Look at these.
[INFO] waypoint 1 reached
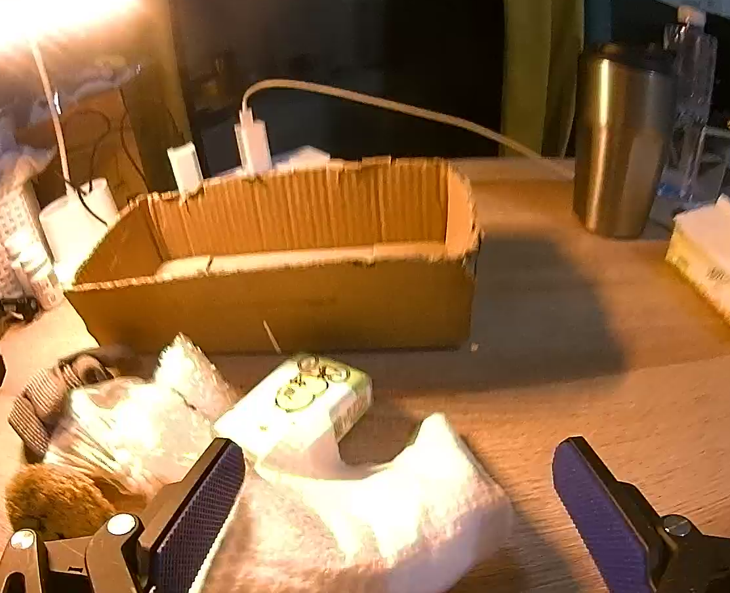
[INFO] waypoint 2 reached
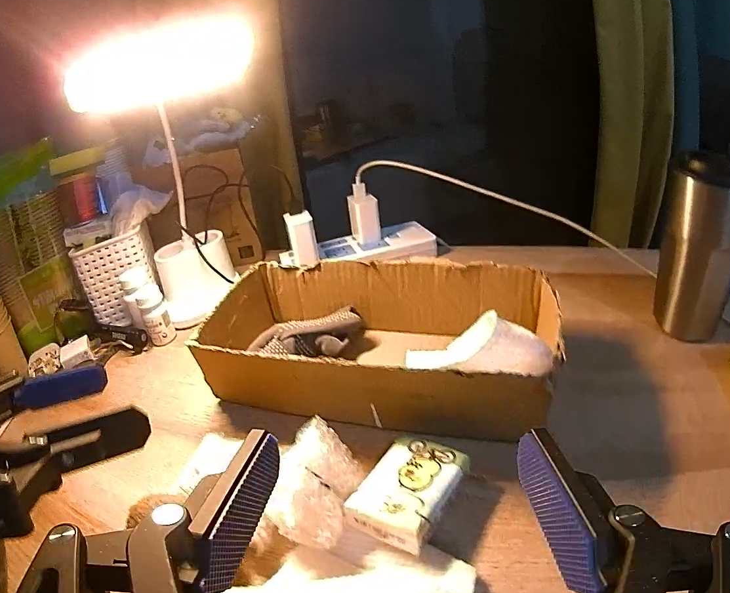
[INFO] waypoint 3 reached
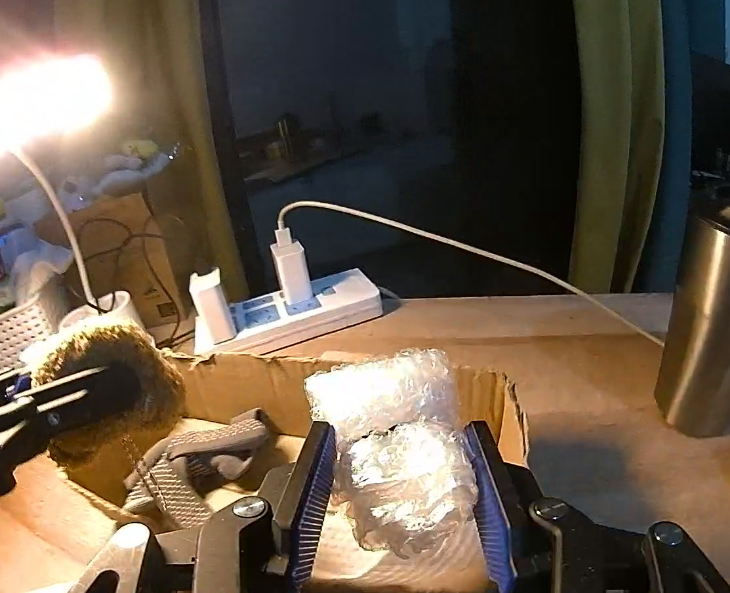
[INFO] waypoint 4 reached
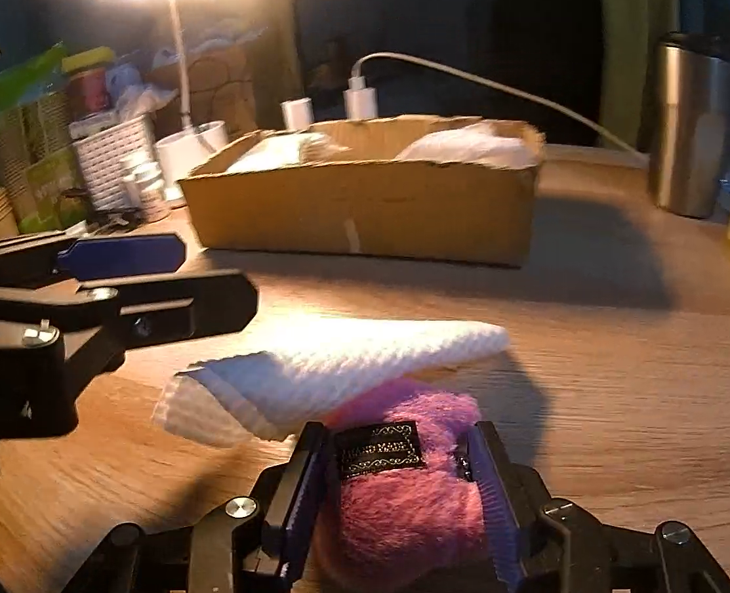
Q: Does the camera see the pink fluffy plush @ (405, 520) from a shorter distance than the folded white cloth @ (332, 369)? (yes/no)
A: Yes
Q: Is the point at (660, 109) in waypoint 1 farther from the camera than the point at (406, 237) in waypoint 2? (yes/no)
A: No
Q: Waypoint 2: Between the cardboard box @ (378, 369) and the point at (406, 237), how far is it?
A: 298mm
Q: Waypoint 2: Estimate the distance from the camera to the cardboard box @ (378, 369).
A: 228mm
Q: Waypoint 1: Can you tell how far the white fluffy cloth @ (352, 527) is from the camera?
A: 110mm
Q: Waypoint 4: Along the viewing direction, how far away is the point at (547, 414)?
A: 152mm
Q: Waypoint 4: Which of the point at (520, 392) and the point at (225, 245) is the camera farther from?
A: The point at (225, 245)
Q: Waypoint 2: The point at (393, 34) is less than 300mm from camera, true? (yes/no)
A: No
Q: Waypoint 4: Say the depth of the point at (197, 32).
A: 470mm
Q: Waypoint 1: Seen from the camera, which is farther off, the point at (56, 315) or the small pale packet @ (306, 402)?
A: The point at (56, 315)
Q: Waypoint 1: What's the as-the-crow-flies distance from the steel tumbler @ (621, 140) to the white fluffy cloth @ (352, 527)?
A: 311mm
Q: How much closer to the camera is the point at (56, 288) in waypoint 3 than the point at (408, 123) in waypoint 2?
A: 419mm
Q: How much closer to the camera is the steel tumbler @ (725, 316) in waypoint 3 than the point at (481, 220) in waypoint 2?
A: 712mm
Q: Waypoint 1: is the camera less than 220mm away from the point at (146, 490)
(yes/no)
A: Yes
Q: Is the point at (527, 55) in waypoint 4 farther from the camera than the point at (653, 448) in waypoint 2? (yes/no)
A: Yes
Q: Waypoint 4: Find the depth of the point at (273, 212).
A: 270mm
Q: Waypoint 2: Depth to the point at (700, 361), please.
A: 260mm
